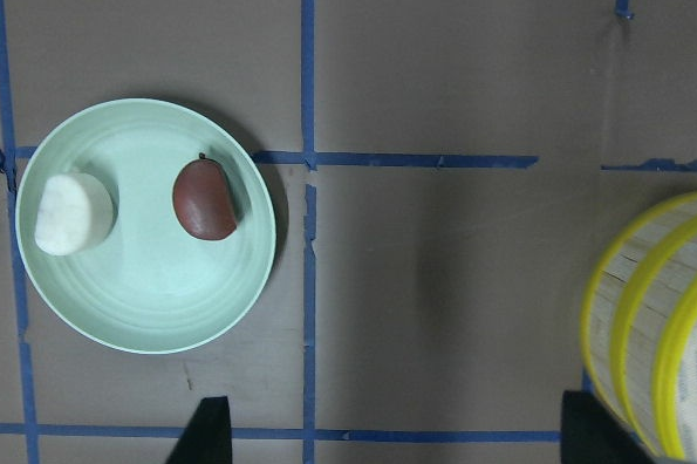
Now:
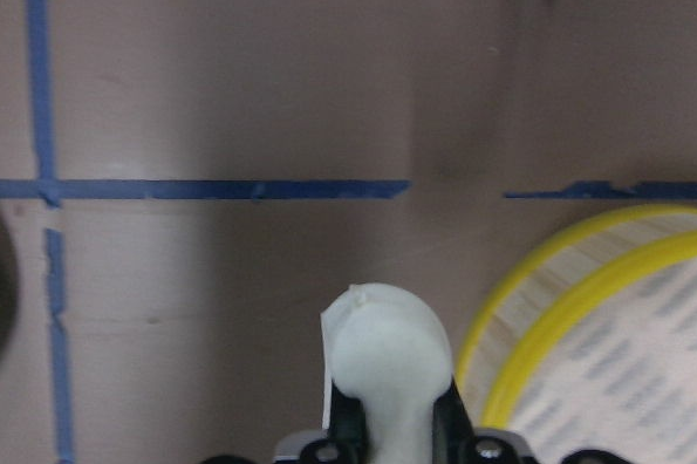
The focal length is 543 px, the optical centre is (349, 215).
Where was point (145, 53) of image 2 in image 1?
[377, 75]
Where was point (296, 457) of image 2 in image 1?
on the gripper
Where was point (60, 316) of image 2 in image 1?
[312, 243]
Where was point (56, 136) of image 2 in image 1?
[319, 126]
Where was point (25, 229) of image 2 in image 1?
[294, 184]
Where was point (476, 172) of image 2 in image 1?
[582, 151]
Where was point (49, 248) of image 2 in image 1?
[307, 197]
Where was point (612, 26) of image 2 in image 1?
[671, 56]
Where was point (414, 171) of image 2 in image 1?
[542, 150]
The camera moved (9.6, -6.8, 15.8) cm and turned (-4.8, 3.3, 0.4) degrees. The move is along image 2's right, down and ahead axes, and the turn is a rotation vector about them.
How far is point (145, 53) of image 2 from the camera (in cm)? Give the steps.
Match in image 1: (377, 75)
Lens distortion: small
With the camera's turn undone = (377, 75) rotated by (4.8, -3.3, -0.4) degrees = (345, 25)
Shift in x = 345 − 145 = 200 px
Pixels from centre = 345 − 349 = -4 px
Depth = (focal length × move right − pixels from centre × move ahead) ÷ shift = (543 × 9.6 − (-4) × 15.8) ÷ 200 = (5212.8 − (-63.2)) ÷ 200 = 5276 ÷ 200 = 26.4 cm
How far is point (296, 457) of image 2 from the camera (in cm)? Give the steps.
Match in image 1: it moves with the camera, so can't triangulate
Estimated depth ≈ 11.4 cm
